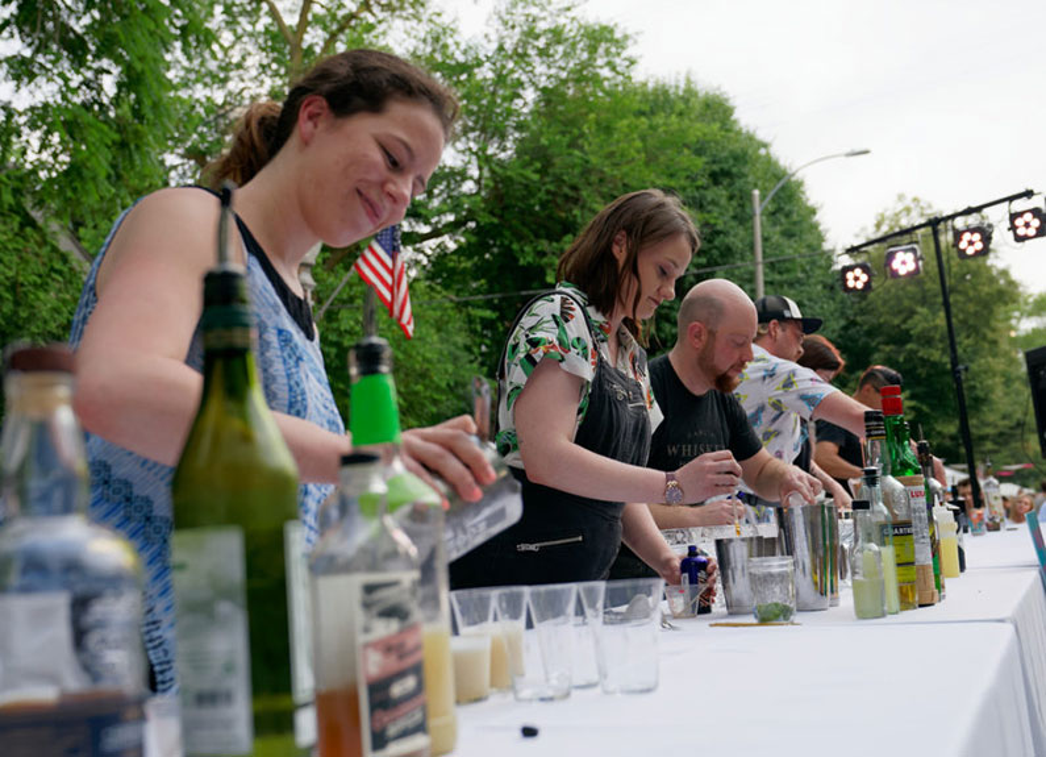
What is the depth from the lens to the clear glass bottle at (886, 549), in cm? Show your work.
Opposite edges: (867, 467), (898, 611)
Physical size across the view ≈ 29.1 cm
Apparent size = √((898 - 867)² + (611 - 467)²) = 147 px
Focal length ≈ 1040 px
Distance from the camera = focal length · physical size / apparent size = 1040 · 29.1 / 147 = 205.9 cm
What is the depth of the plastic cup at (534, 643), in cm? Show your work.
Opposite edges: (534, 586), (534, 700)
Physical size across the view ≈ 13.4 cm
Apparent size = 700 - 586 = 114 px
Distance from the camera = focal length · physical size / apparent size = 1040 · 13.4 / 114 = 122.2 cm
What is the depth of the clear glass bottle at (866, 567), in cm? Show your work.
Opposite edges: (862, 500), (870, 619)
Physical size across the view ≈ 23.2 cm
Apparent size = √((870 - 862)² + (619 - 500)²) = 119 px
Distance from the camera = focal length · physical size / apparent size = 1040 · 23.2 / 119 = 202.8 cm
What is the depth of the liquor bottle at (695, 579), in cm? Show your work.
Opposite edges: (693, 545), (696, 614)
Physical size across the view ≈ 15.6 cm
Apparent size = √((696 - 693)² + (614 - 545)²) = 69 px
Distance from the camera = focal length · physical size / apparent size = 1040 · 15.6 / 69 = 235.1 cm
